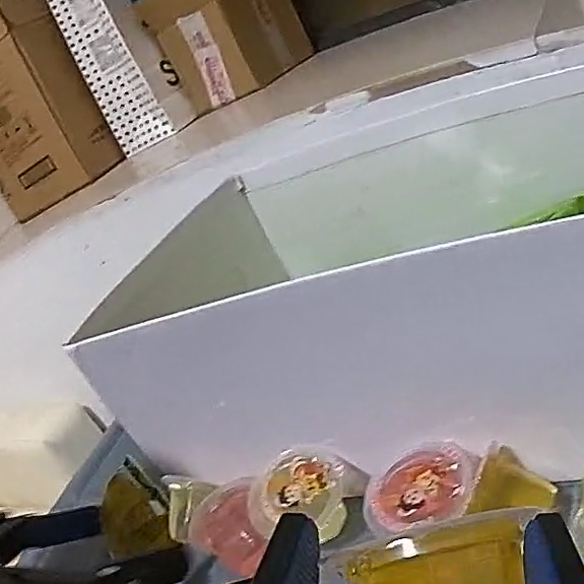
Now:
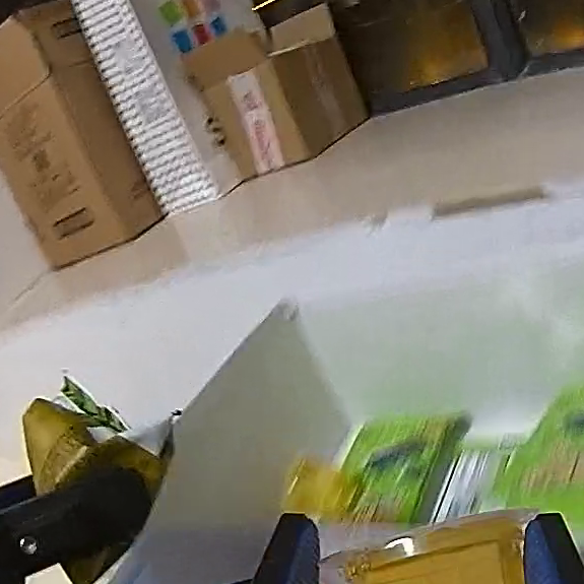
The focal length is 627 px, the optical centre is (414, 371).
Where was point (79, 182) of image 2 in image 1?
[40, 131]
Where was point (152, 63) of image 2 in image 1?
[105, 12]
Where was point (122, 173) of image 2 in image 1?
[82, 118]
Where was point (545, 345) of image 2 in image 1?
[474, 187]
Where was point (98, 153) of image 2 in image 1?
[57, 102]
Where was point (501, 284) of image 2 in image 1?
[427, 132]
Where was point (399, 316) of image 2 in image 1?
[337, 176]
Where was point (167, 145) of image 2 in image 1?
[122, 89]
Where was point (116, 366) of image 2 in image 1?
[82, 294]
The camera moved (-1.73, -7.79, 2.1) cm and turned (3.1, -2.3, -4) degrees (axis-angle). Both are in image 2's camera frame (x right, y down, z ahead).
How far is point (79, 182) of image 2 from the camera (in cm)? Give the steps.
Match in image 1: (40, 131)
Lens distortion: too large to triangulate
Estimated depth ≈ 78.3 cm
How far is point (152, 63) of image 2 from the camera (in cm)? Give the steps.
Match in image 1: (105, 12)
Lens distortion: too large to triangulate
Estimated depth ≈ 72.1 cm
